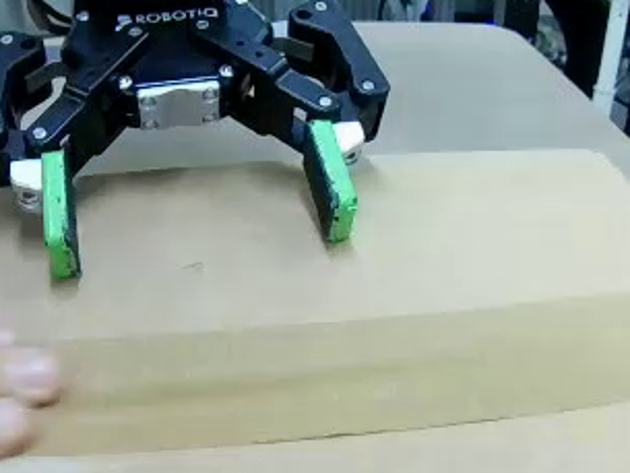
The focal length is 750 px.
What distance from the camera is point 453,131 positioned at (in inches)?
22.38

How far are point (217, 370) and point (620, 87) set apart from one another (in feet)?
6.395

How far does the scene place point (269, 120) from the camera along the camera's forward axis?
0.953ft

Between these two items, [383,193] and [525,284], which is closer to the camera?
[525,284]

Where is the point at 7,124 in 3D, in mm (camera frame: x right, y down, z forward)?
(-109, -42, 252)

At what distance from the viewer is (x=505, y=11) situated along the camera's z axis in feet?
5.450

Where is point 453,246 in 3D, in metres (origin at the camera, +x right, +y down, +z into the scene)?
(0.049, 0.003, 0.261)

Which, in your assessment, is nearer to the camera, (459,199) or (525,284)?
(525,284)

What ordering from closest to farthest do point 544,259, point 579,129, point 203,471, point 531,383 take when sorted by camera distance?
point 203,471
point 531,383
point 544,259
point 579,129

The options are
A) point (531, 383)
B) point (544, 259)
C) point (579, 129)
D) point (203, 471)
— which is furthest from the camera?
point (579, 129)

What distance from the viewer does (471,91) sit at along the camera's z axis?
0.633m

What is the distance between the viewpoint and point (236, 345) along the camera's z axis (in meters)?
0.215

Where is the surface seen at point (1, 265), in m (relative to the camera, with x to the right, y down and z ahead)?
(-0.108, 0.009, 0.242)

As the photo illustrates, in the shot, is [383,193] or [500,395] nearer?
[500,395]

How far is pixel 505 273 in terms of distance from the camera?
247mm

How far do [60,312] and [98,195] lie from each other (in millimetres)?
70

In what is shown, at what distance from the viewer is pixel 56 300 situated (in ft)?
0.751

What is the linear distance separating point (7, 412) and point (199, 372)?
5.4 cm

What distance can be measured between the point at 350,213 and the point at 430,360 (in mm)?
62

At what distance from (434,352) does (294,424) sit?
50 millimetres

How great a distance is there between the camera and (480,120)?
1.925 ft

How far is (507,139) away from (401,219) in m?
0.320

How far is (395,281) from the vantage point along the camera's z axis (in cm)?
24.3
